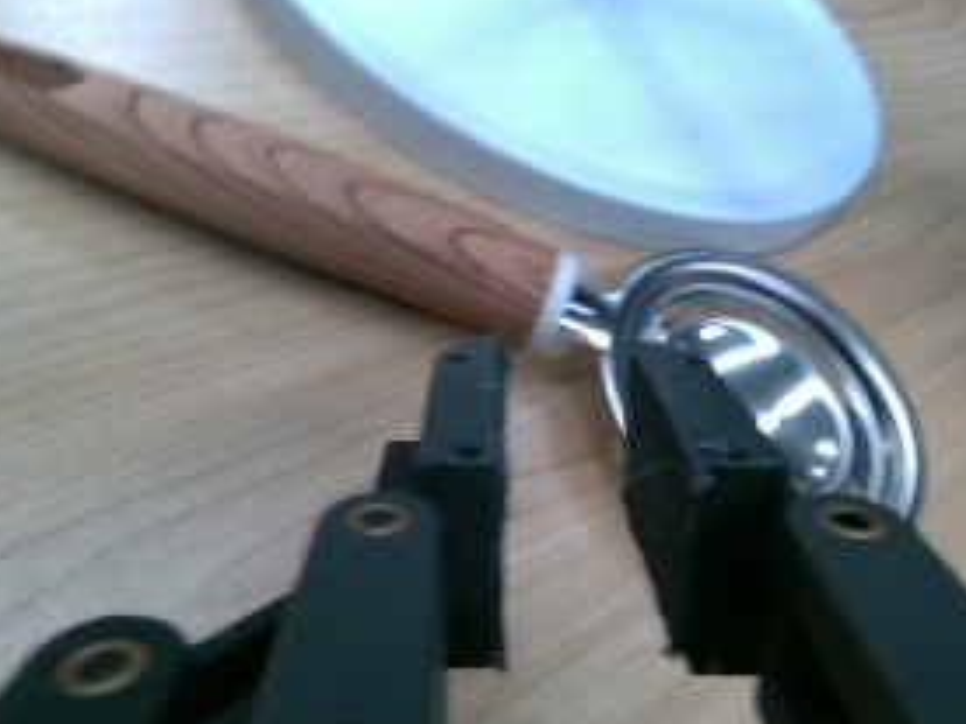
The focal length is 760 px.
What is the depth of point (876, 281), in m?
0.21
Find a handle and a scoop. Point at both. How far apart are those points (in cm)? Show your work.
Handle: at (204, 162), depth ≈ 13.1 cm
Scoop: at (281, 194), depth ≈ 13.2 cm
Offset in the image plane ≈ 1.4 cm
Depth offset = 13.2 - 13.1 = 0.1 cm
Straight-line distance = √(offset in the image plane² + depth offset²) = √(1.4² + 0.1²) = 1.4 cm
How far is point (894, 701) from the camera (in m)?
0.05
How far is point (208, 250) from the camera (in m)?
0.14
